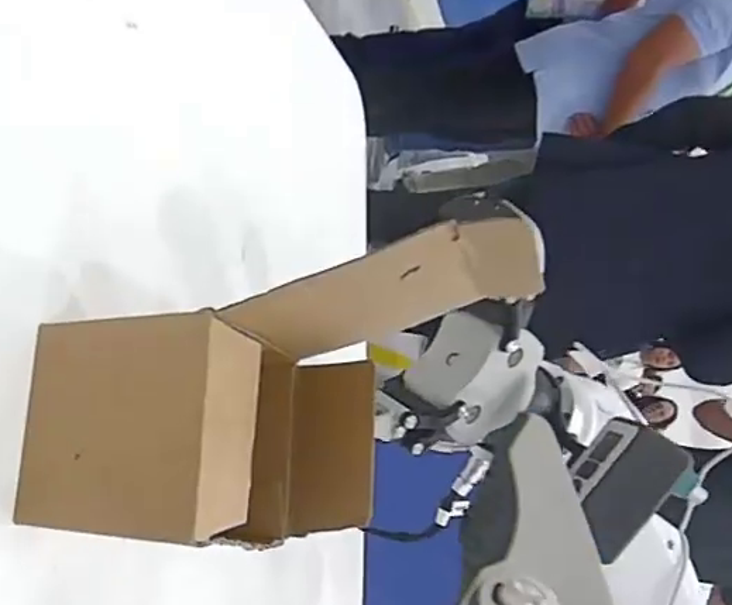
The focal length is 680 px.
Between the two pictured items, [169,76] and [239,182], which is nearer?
[169,76]

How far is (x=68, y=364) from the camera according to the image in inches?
9.51

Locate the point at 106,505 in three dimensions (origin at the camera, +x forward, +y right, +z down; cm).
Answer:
(22.0, -8.8, 7.1)

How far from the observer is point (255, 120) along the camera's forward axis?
485 mm

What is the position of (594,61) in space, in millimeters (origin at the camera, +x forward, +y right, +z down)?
(2253, 623, -677)

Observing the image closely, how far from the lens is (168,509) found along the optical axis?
215mm

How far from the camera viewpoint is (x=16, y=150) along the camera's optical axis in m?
0.247

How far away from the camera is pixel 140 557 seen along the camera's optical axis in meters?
0.310

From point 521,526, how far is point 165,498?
146 mm

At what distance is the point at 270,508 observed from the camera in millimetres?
279

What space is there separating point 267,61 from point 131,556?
14.34 inches

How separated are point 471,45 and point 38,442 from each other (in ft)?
8.008

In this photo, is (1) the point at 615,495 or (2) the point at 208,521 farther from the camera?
(1) the point at 615,495

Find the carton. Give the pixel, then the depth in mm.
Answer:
(153, 444), 223 mm

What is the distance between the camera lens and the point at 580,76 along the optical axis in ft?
7.430

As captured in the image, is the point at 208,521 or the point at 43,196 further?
the point at 43,196

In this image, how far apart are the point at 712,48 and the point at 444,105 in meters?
0.730

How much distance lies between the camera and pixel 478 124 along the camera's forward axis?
8.148ft
